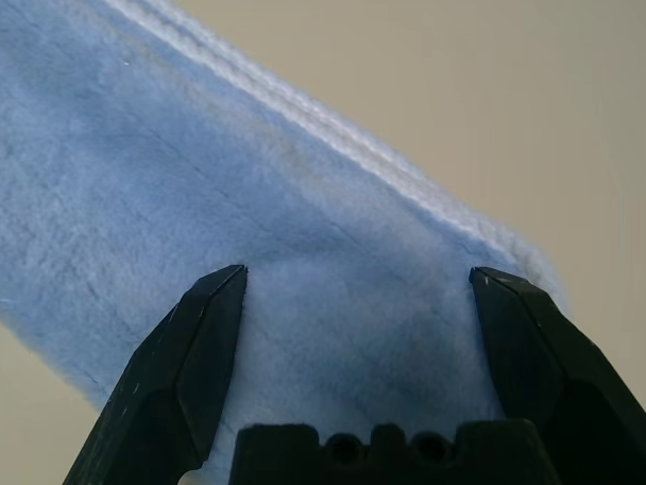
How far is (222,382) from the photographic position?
3.99 inches

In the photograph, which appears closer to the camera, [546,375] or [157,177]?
[546,375]

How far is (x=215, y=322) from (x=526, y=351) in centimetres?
7.0

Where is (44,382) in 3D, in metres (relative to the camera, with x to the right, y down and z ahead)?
(-0.078, 0.039, 0.114)

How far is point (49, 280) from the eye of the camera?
0.389ft

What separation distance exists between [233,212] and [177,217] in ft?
0.055

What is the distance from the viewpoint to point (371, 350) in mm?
121

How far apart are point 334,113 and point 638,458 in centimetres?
12.0

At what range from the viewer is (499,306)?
0.349 feet

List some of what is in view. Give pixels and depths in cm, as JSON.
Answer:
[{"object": "towel", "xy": [191, 203], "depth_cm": 12.8}]

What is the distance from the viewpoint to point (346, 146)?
142mm

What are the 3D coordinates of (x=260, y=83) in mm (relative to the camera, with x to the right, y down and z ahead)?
(-21, -54, 144)

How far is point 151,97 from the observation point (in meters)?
0.137

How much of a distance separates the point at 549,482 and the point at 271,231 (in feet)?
0.300

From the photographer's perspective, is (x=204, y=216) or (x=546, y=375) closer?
(x=546, y=375)

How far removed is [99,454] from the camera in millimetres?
62

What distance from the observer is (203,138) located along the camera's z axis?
13.4cm
